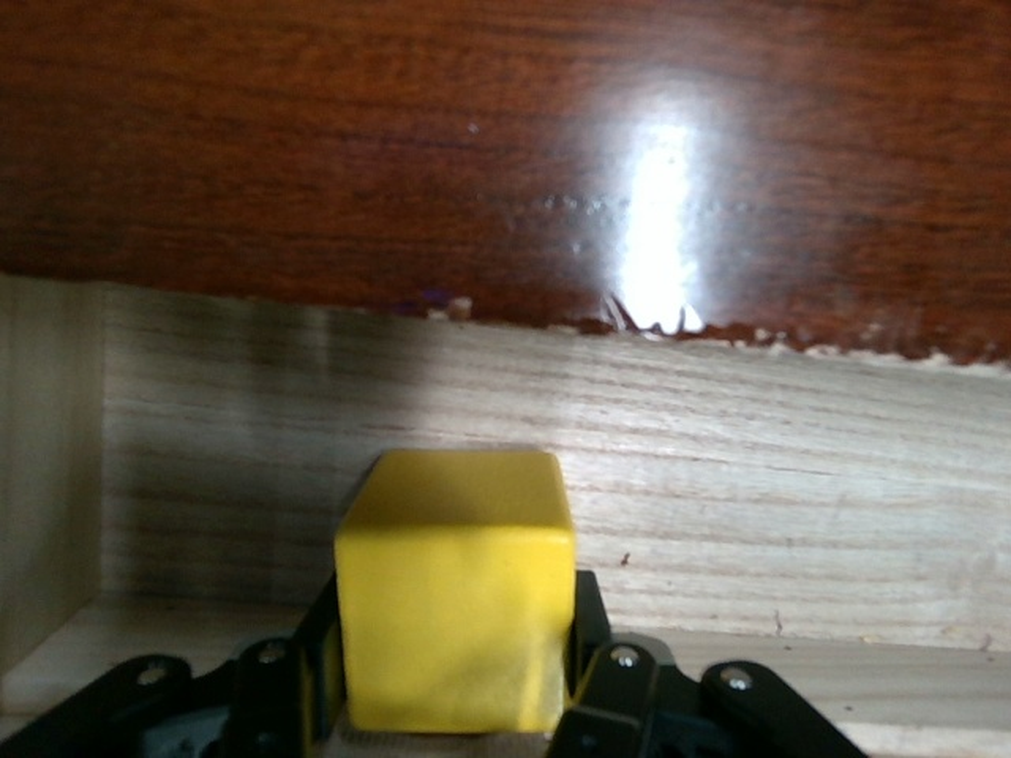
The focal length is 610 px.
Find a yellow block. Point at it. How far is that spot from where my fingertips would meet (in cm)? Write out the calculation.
Where the fingertips would meet: pixel (469, 604), depth ≈ 16.4 cm
Yellow block: pixel (454, 545), depth ≈ 12.2 cm
Forward = object depth - fingertip depth = 12.2 - 16.4 = -4.2 cm
Right of the fingertips ≈ 0.0 cm
Down from the fingertips ≈ -2.7 cm
Total distance = sqrt(forward^2 + right^2 + down^2) = sqrt((-4.2)^2 + 0.0^2 + (-2.7)^2) = 5.0 cm
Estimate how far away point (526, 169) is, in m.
0.082
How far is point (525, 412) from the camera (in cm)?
17.2
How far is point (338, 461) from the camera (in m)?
0.171
